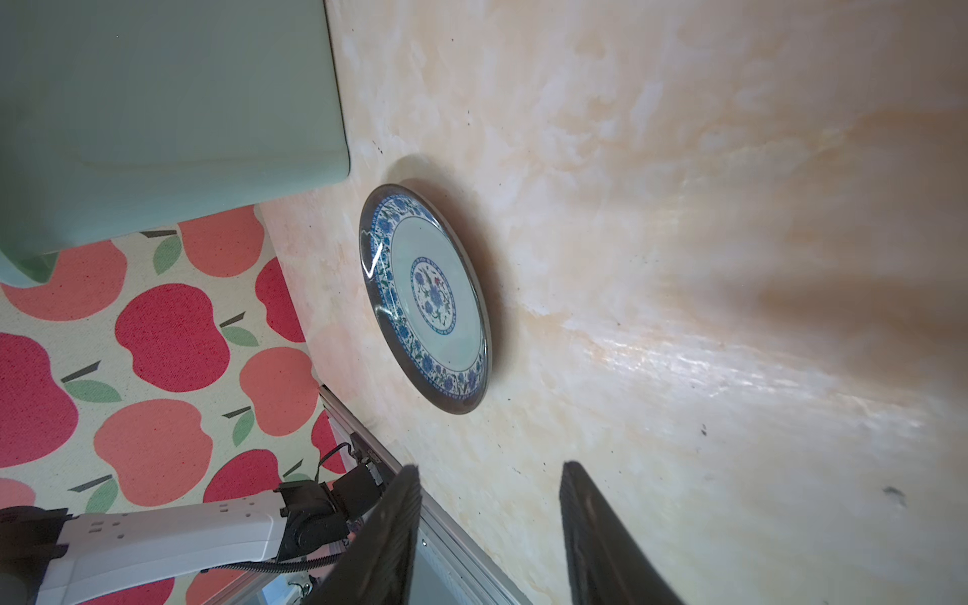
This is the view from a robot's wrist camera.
Whether the blue-patterned plate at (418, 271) is to the gripper's right. True or false?
Answer: False
How far ahead of the fingertips, along the gripper's axis, is the blue-patterned plate (millimetres)?
Answer: 160 mm
